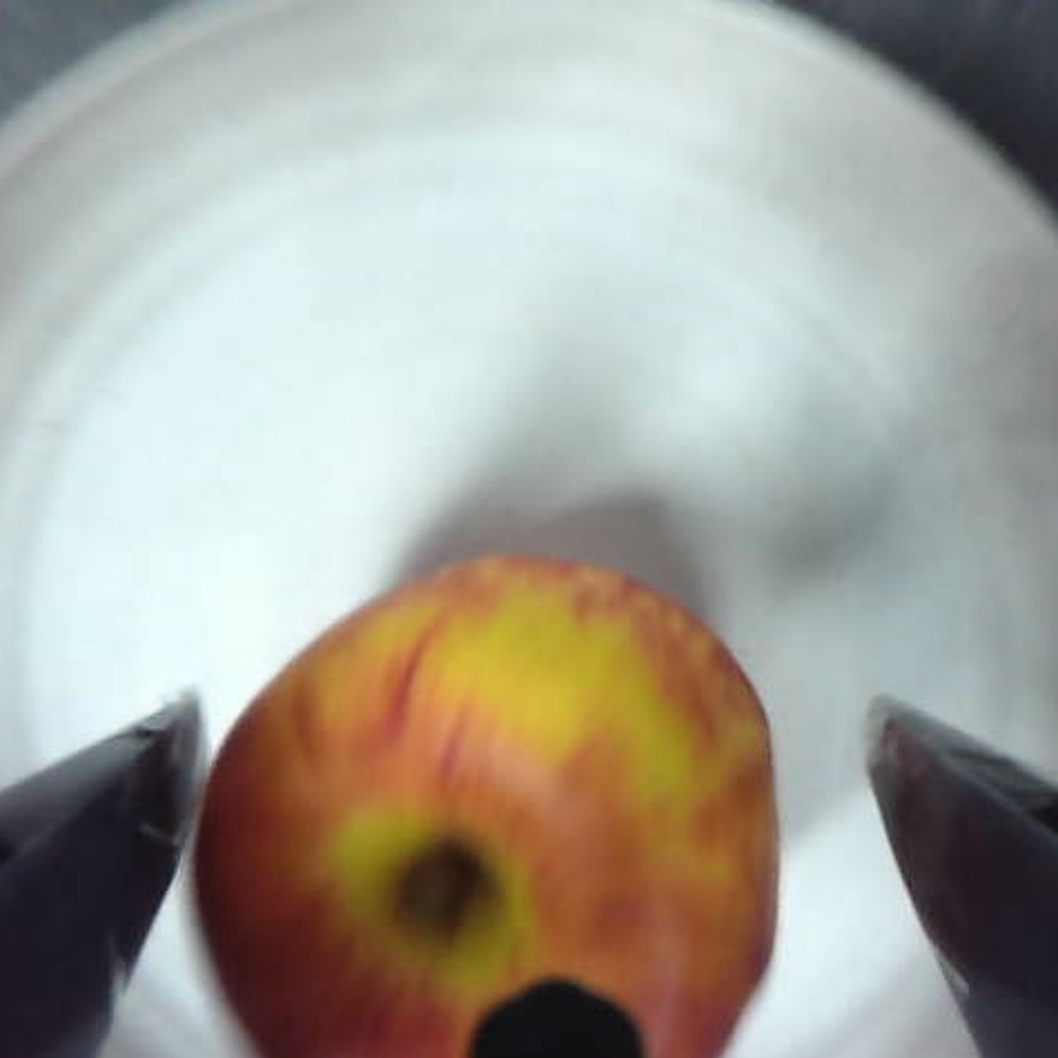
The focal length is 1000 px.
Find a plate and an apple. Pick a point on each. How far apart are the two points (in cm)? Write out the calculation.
Plate: pixel (482, 268), depth: about 15.8 cm
Apple: pixel (504, 827), depth: about 9.9 cm
Difference across the image: about 7.1 cm
Depth difference = 15.8 - 9.9 = 5.9 cm
Straight-line distance = sqrt(difference across the image^2 + depth difference^2) = sqrt(7.1^2 + 5.9^2) = 9.2 cm
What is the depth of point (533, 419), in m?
0.16
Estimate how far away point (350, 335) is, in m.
0.16
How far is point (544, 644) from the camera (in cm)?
10.3
